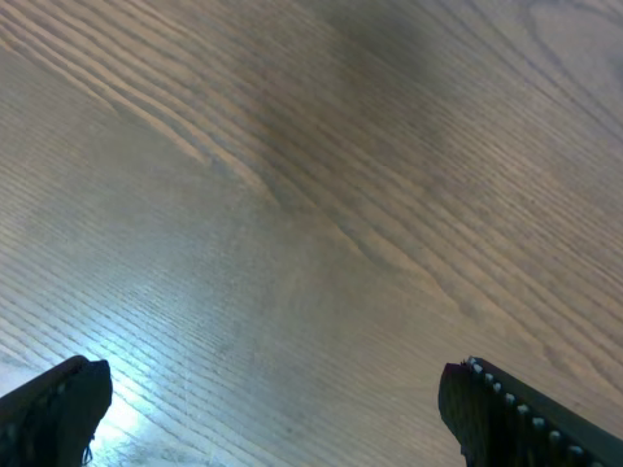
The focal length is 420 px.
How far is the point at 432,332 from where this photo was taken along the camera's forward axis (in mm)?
331

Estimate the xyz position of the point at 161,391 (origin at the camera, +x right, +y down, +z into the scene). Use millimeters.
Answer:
(-106, 111, 289)

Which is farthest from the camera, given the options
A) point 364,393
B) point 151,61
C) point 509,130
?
point 509,130

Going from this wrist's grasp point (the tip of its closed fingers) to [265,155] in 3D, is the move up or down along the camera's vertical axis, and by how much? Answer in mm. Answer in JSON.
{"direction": "up", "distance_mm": 92}

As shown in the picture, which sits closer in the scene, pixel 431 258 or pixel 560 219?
pixel 431 258

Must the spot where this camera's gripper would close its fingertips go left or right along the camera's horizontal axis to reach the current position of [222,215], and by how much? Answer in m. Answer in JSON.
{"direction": "left", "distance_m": 0.056}

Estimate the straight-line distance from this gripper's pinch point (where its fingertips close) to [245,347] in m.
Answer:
0.22

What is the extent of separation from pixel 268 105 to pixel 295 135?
30 mm

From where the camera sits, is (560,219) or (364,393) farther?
(560,219)

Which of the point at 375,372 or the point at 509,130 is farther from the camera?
the point at 509,130

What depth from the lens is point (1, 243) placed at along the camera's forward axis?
0.27 meters

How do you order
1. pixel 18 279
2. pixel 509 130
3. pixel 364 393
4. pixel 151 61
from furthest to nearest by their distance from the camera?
1. pixel 509 130
2. pixel 364 393
3. pixel 151 61
4. pixel 18 279

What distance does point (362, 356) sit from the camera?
0.32 metres

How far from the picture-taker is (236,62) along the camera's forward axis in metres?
0.31

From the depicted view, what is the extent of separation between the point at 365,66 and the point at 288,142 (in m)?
0.09

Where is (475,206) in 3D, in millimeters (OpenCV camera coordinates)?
(128, -21, 342)

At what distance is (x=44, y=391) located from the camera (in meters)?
0.07

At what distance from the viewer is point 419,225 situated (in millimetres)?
332

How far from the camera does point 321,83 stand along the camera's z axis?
0.32 m

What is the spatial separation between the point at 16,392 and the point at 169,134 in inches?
9.98

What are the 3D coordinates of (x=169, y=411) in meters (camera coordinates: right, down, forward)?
(-0.100, 0.126, 0.289)

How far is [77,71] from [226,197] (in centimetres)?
13.8

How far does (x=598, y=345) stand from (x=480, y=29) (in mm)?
274

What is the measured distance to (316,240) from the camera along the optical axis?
0.32 meters

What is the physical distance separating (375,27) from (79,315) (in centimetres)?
30.6

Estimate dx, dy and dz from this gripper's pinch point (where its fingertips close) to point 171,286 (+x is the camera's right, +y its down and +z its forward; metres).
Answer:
(-0.091, 0.003, 0.198)

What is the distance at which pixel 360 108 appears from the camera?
326 millimetres
